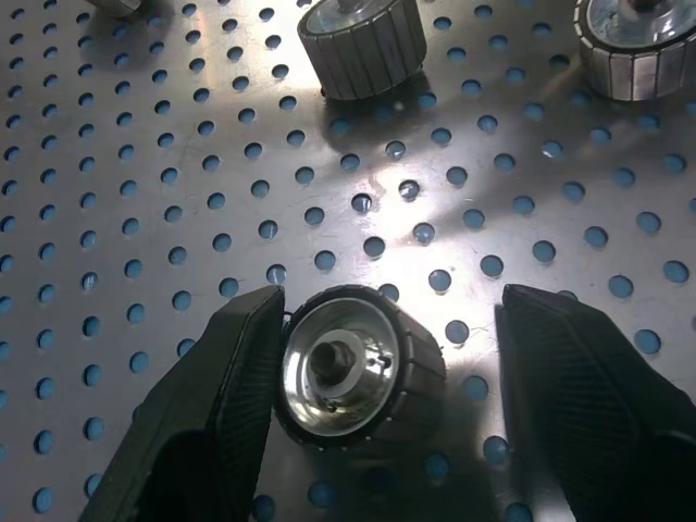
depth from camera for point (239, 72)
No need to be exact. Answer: About 0.16 meters from the camera.
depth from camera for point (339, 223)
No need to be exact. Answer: About 0.13 meters from the camera.
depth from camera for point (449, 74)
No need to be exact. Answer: About 0.14 meters from the camera.
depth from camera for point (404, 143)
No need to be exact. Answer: About 0.13 meters from the camera.
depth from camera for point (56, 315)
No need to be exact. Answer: About 0.13 meters from the camera.
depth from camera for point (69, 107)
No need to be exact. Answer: About 0.16 meters from the camera.
